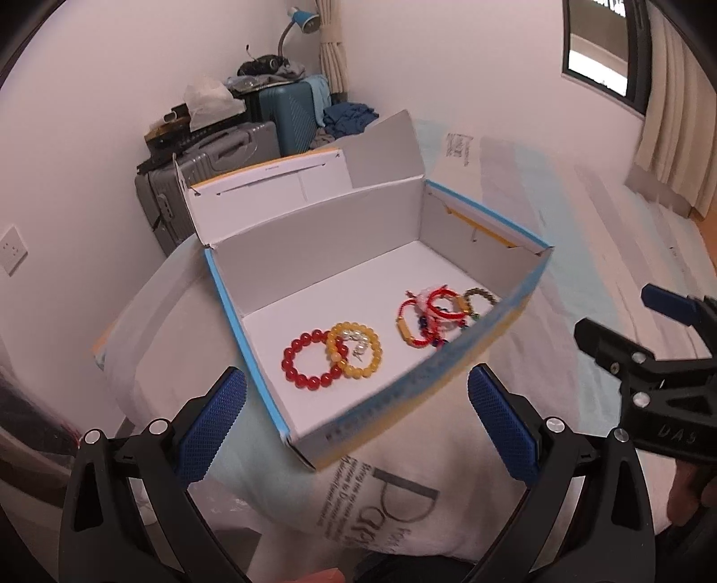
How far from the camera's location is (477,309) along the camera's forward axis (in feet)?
1.173

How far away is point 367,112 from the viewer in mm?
1002

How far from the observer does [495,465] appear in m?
0.210

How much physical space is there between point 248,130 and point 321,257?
0.615 metres

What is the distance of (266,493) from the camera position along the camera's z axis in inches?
8.31

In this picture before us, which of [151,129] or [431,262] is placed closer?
[431,262]

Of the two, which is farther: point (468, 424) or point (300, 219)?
point (300, 219)

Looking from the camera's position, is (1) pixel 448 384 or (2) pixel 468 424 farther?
(1) pixel 448 384

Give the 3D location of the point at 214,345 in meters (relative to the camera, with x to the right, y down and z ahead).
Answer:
(-0.179, 0.065, 0.314)

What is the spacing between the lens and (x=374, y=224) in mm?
400

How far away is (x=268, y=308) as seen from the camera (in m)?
0.365

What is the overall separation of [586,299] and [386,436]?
0.429m

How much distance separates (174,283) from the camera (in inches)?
15.32

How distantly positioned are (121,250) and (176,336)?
0.589 meters

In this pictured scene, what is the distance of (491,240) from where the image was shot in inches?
13.54

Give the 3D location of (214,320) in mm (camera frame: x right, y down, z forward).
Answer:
(-192, 35, 339)

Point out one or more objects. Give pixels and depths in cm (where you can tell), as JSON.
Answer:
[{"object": "blue lamp", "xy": [300, 19]}, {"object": "yellow bead bracelet", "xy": [355, 348]}, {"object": "brown bead bracelet", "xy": [480, 298]}, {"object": "red bead bracelet", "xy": [309, 361]}, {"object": "open cardboard box", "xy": [232, 314], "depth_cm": 20.0}]

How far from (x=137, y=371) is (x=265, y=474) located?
24.2 cm
